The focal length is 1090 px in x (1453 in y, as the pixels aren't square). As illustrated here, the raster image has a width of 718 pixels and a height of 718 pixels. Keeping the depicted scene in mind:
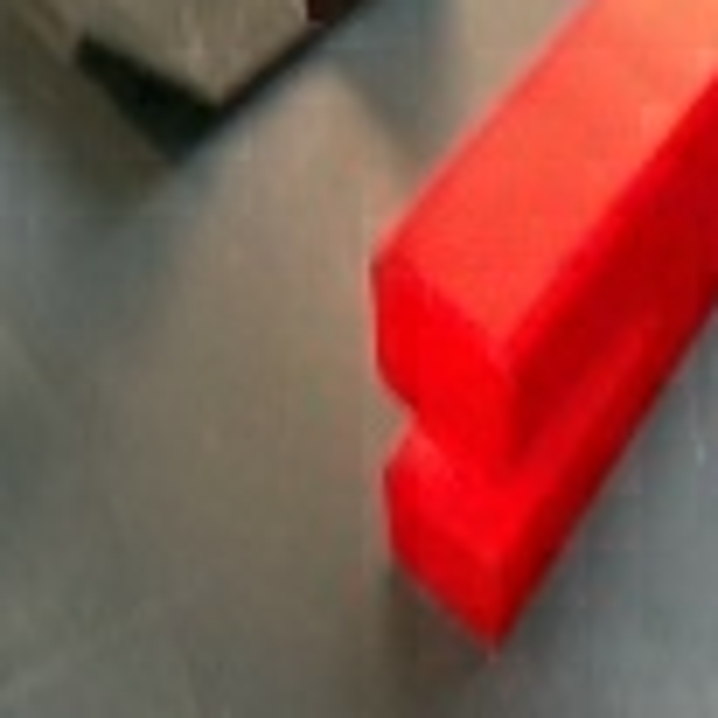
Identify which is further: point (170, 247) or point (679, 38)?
point (170, 247)

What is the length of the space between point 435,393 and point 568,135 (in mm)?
34

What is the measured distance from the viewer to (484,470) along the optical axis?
6.17 inches

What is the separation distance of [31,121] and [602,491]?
0.470 ft

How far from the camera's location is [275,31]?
0.256 metres

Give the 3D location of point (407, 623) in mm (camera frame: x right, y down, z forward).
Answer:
(9, 35, 193)

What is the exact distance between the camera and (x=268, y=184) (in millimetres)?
244

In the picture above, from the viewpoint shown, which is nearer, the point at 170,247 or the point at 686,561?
the point at 686,561

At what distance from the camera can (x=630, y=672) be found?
0.607ft

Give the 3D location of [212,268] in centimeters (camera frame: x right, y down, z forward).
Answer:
(-3.0, -1.4, 23.4)

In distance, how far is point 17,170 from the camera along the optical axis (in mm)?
250

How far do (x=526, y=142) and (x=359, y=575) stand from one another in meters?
0.072

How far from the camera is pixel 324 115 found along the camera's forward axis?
0.253m

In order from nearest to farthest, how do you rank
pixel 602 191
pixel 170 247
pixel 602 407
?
pixel 602 191, pixel 602 407, pixel 170 247

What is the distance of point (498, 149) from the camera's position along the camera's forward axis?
0.156 metres

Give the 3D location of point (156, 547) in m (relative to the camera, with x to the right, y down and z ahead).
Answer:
(-0.036, 0.026, 0.204)

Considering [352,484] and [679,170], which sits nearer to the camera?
[679,170]

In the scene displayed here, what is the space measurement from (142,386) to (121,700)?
0.050 meters

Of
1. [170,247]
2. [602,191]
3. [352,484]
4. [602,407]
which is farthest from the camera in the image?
[170,247]

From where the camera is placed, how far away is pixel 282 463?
21.0 centimetres

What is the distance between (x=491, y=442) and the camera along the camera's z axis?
0.151 meters

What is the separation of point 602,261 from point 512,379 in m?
0.021

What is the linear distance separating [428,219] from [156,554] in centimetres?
8.1
